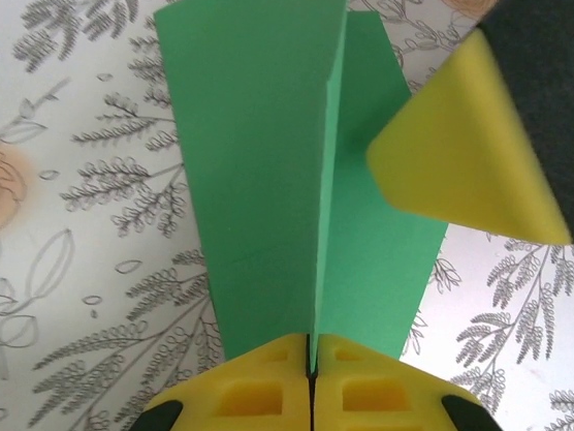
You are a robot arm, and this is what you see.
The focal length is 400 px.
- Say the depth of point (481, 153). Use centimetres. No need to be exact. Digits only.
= 6
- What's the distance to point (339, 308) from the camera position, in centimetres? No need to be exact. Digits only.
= 13
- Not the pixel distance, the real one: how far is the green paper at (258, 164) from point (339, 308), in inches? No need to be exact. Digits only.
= 2
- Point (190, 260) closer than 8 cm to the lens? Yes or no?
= no
